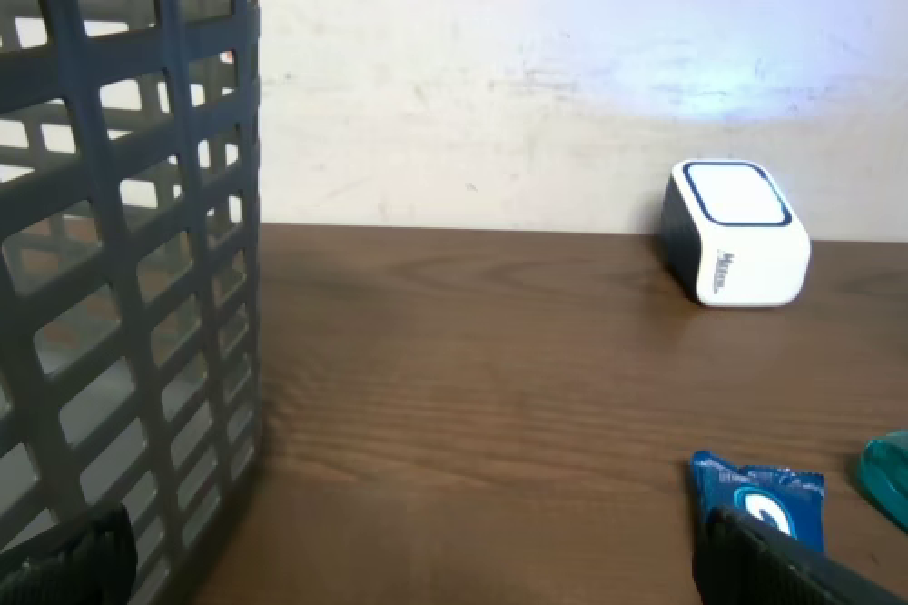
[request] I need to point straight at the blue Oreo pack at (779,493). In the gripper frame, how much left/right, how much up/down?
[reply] Right 18 centimeters, down 12 centimeters
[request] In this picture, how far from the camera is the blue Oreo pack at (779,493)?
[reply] About 28 centimeters
